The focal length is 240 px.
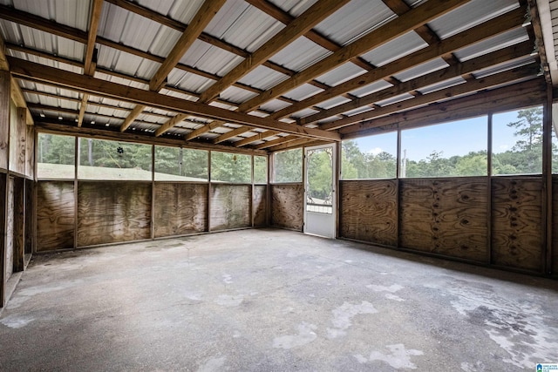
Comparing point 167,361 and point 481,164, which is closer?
point 167,361

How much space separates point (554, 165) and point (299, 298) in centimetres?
393

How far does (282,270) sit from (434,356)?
2.15 metres

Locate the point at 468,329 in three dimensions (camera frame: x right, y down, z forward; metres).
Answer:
(1.64, 1.24, 2.09)

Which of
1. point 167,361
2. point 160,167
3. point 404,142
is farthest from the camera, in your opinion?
point 160,167

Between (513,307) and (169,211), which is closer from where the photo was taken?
(513,307)

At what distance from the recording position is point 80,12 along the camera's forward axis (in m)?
2.03

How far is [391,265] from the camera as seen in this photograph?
3863mm

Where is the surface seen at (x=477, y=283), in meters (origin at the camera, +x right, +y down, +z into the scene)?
(2.56, 1.26, 3.11)

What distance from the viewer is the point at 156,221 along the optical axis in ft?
19.2

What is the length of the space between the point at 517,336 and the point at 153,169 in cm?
644

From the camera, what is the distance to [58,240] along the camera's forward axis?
15.5ft

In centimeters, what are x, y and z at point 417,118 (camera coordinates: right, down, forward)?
(258, -125, 451)

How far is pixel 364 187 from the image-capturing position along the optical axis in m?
5.45

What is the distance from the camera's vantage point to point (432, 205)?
173 inches

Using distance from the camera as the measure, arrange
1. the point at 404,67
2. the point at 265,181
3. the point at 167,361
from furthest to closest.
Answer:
the point at 265,181 > the point at 404,67 > the point at 167,361

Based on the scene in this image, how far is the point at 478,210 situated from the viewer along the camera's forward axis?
3.88 m

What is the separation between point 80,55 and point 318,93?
2990 millimetres

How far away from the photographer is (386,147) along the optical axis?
16.6ft

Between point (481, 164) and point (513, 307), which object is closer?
point (513, 307)

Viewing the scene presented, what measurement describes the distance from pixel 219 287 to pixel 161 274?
1028 mm

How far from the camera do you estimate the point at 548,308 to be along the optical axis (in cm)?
245

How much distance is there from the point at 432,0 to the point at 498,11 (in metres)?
0.71
